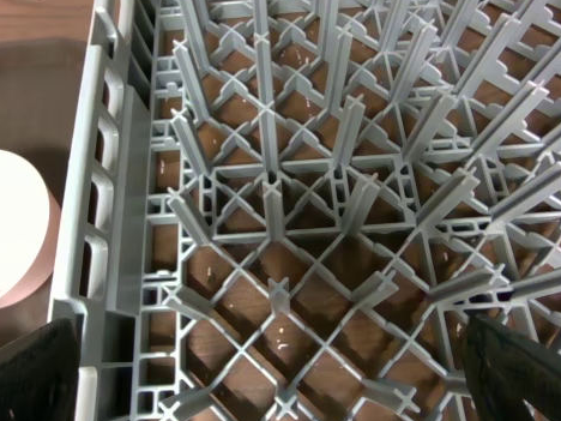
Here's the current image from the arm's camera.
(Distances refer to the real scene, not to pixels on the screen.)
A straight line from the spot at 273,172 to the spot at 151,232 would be 0.103 m long.
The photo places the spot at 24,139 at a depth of 0.328 m.
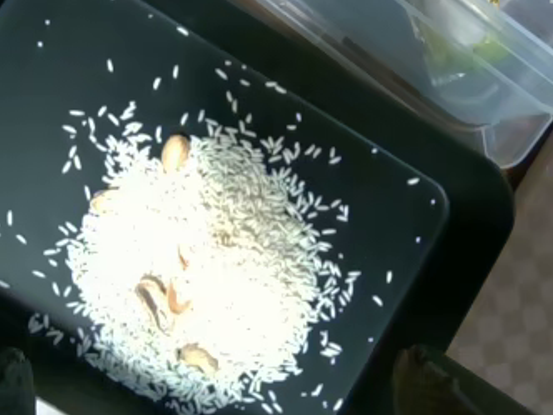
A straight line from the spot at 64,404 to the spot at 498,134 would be 0.247 m long.
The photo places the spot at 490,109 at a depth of 0.281 m.
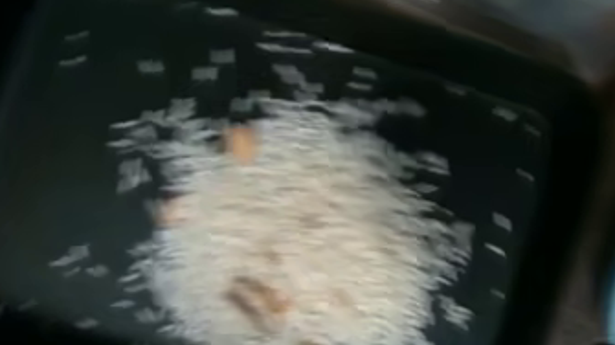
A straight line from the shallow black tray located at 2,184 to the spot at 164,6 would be 0.108 m long.
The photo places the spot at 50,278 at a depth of 0.282 m.
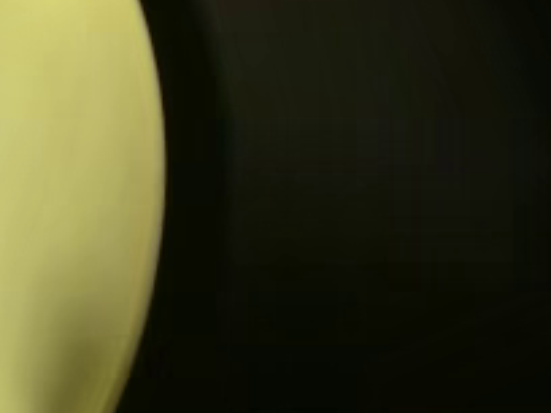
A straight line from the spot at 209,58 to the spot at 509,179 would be 0.051 m long.
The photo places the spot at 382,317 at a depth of 0.143 m.
